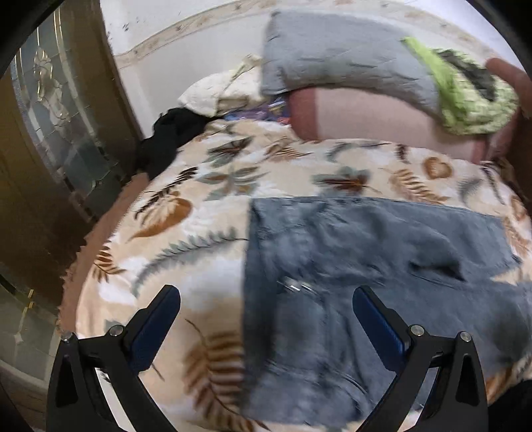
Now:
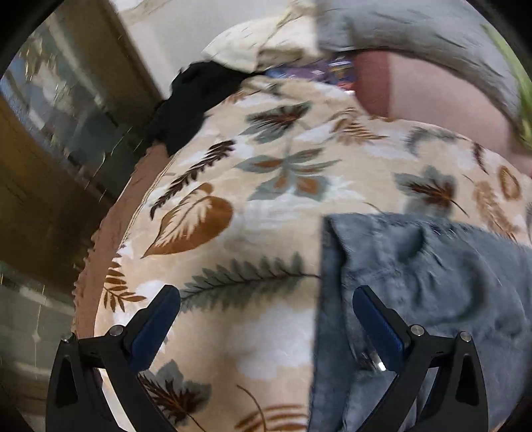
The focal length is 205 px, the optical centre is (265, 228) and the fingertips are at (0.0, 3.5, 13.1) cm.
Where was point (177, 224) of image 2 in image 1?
[153, 216]
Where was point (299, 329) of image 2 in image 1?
[232, 272]
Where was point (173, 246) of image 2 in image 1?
[149, 231]
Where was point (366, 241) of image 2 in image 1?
[279, 212]
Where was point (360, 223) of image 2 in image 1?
[275, 202]
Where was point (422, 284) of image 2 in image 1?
[323, 230]
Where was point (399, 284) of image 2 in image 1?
[302, 232]
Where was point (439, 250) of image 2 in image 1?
[341, 212]
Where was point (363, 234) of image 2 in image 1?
[277, 209]
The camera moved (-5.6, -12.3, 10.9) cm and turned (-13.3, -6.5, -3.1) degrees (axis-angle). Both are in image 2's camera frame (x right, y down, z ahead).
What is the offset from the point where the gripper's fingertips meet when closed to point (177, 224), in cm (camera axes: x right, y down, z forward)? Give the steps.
In image 1: (153, 216)
Lens distortion: large, but it mostly cancels out here
Corrected for the turn = (153, 216) rotated by (13.3, 6.5, 3.1) degrees = (180, 163)
Parallax in y = 163 - 224 = -61 px
Pixels from centre = 163 - 228 = -65 px
Depth = (focal length * move down - pixels from centre * move ahead) / parallax = (205 * (-12.3) - (-65) * 10.9) / (-61) = (-2521.5 - (-708.5)) / (-61) = -1813 / (-61) = 29.7 cm
Right of the camera ~ -13.7 cm
Down from the camera ~ -0.7 cm
From the fingertips = (right, down, depth) - fingertips = (-13.7, -0.7, 29.7) - (0.0, 3.5, 13.1) = (-13.7, -4.2, 16.6) cm
Between the fingers? no
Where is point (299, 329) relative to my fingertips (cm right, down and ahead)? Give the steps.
In image 1: (232, 272)
Lens distortion: too large to triangulate
Estimated depth ~ 21.2 cm
Right of the camera ~ 3.9 cm
Down from the camera ~ 11.6 cm
From the fingertips = (right, down, depth) - fingertips = (3.9, 11.6, 21.2) - (0.0, 3.5, 13.1) = (3.9, 8.1, 8.1) cm
Between the fingers? no
